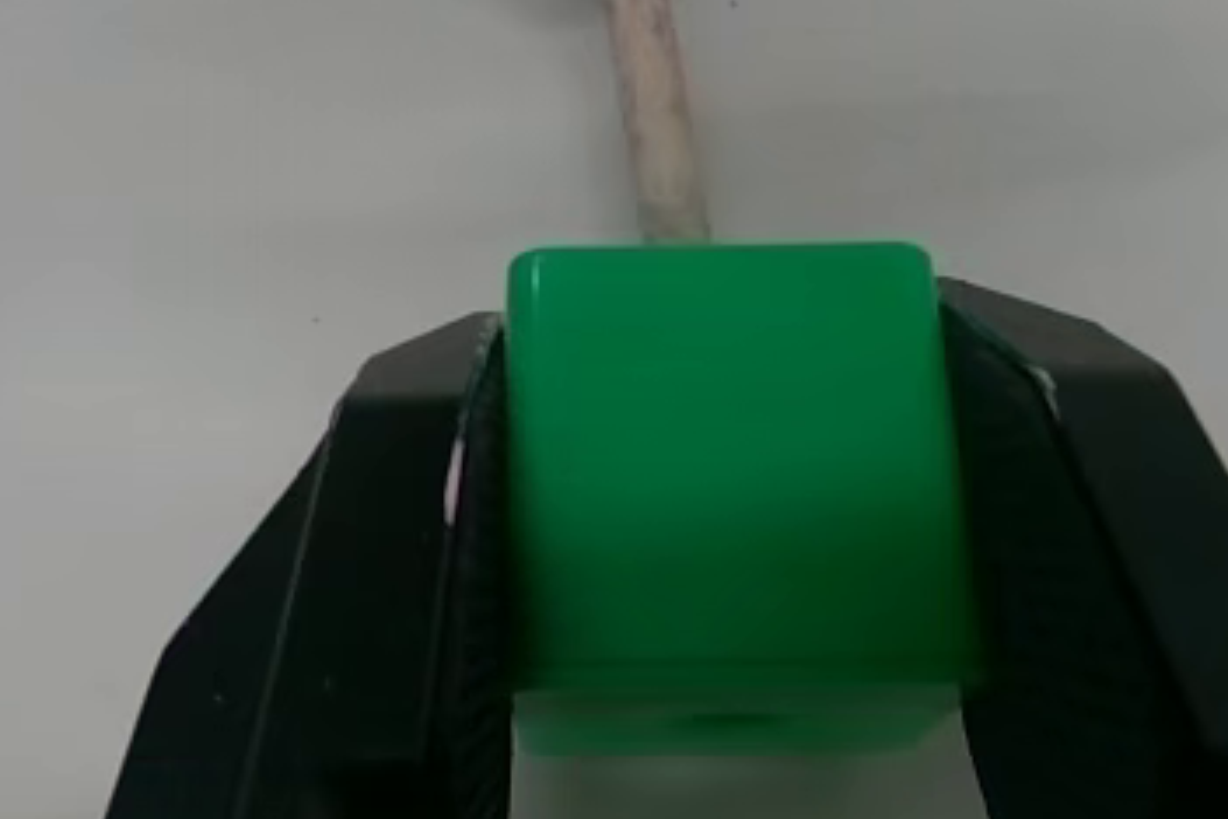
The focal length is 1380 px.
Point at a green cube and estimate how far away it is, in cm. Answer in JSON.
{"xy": [729, 481], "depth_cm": 7.9}
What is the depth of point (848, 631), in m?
0.076
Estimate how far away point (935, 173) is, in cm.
12.3
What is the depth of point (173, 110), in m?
0.123
